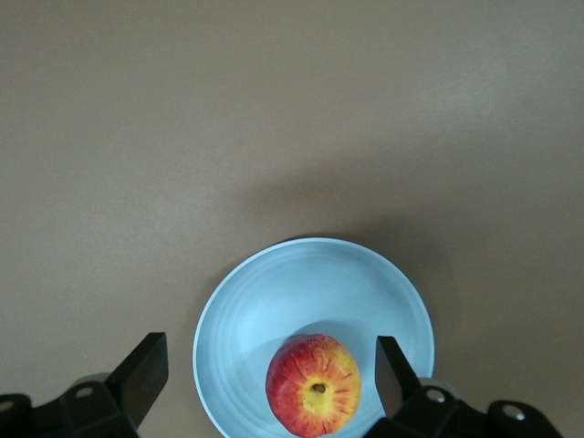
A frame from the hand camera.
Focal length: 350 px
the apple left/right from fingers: Right by 24 mm.
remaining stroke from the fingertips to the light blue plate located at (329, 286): 141 mm.
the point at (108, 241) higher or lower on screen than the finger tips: Higher.
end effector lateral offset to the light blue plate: Right by 40 mm.
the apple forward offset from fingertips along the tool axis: 84 mm.
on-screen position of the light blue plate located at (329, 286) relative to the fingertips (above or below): Above.
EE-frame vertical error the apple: Down by 59 mm.
